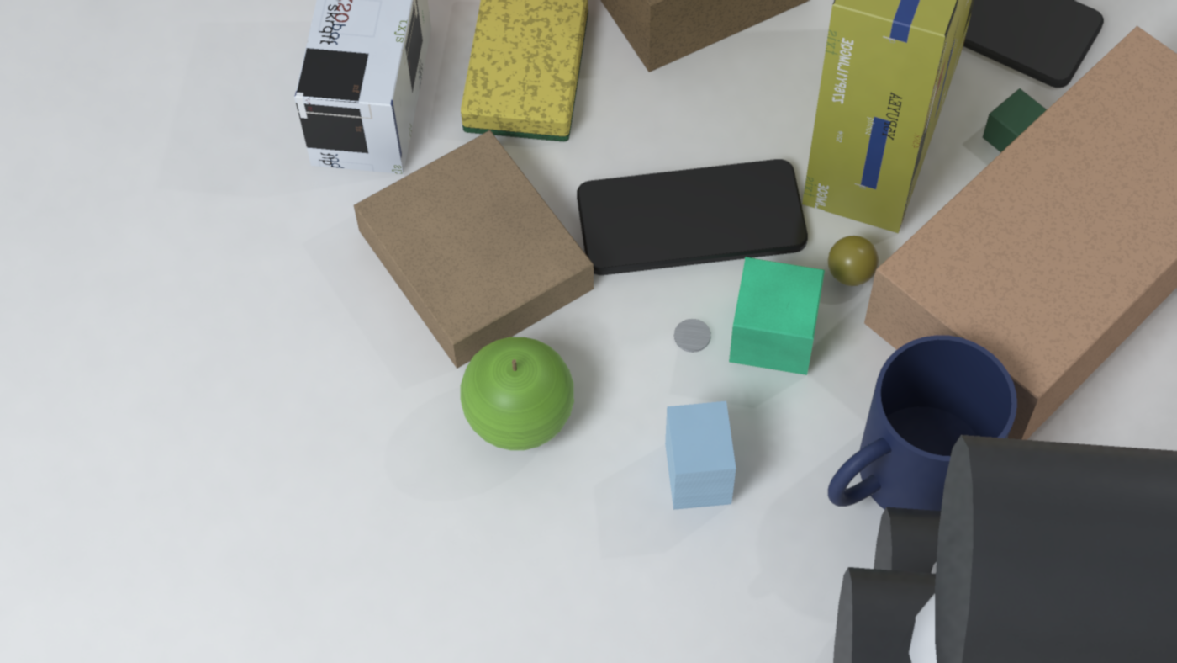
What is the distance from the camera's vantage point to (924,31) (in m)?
1.104

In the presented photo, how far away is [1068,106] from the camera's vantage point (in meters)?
1.249

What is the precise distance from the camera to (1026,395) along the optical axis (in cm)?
116.0

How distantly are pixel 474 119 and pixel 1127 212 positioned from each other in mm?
420

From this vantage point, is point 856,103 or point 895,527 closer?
point 895,527

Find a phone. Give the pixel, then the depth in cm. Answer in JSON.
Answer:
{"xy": [691, 216], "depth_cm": 128.5}

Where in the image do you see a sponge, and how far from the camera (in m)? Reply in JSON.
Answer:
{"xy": [525, 68], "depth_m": 1.322}

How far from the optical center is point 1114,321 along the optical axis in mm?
1176

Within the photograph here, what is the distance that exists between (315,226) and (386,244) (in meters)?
0.069

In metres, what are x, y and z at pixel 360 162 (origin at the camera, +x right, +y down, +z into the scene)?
(-0.149, -0.110, 1.306)

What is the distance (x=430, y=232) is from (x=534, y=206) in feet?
0.223

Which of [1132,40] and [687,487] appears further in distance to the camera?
[1132,40]

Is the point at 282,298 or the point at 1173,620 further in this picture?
the point at 282,298

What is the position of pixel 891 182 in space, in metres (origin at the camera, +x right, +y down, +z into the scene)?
(0.188, -0.092, 1.240)

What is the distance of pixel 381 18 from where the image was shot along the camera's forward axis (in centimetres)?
127.6

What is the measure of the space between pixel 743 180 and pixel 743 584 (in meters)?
0.276

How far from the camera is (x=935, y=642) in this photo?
0.826 meters

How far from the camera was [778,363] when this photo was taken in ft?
4.038

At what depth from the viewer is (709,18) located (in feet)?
4.364
